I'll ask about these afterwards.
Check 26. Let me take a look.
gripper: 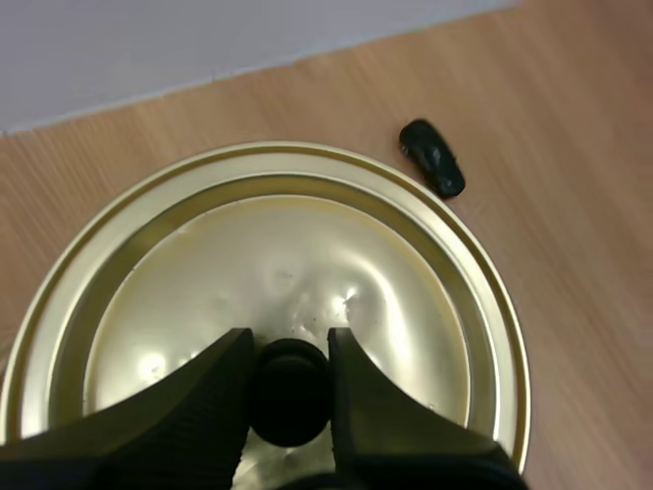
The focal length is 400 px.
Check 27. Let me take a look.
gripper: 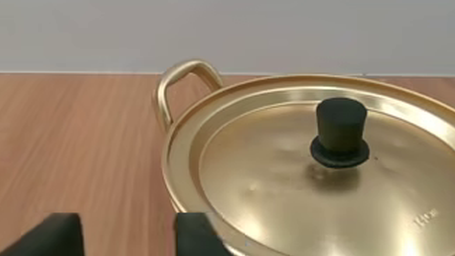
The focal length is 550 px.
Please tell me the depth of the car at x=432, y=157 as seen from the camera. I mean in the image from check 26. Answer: 12.0 in
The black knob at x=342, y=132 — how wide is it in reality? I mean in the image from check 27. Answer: 0.8 in
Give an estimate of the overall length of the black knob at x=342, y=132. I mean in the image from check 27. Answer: 1.3 in
